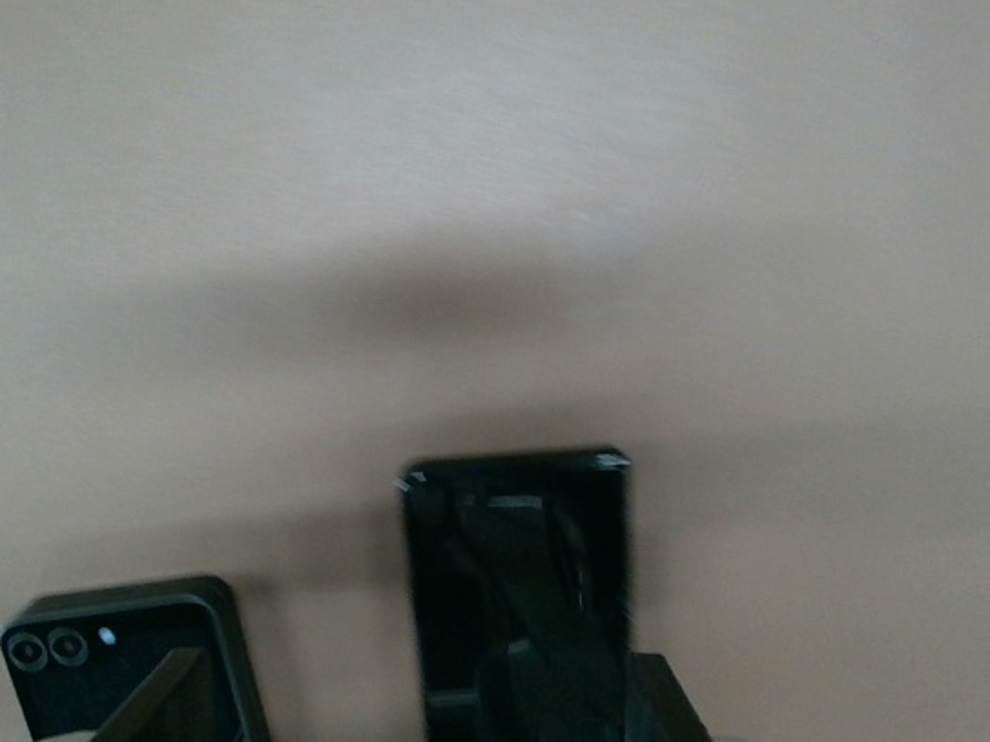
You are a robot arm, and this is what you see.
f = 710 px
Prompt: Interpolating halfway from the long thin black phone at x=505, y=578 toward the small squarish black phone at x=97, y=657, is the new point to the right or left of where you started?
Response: Left.

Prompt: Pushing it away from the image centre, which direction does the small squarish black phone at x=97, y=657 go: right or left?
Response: Left.

